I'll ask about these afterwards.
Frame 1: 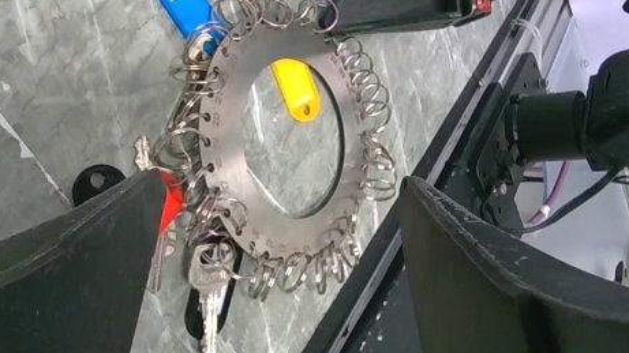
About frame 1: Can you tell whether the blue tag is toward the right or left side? Left.
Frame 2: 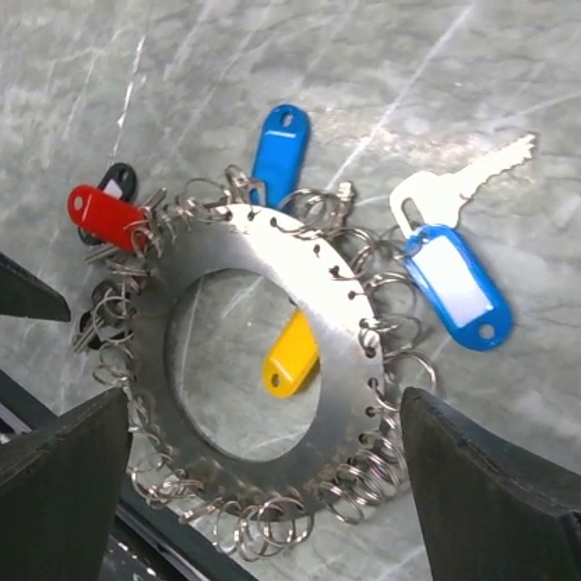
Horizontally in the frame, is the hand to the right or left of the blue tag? Left.
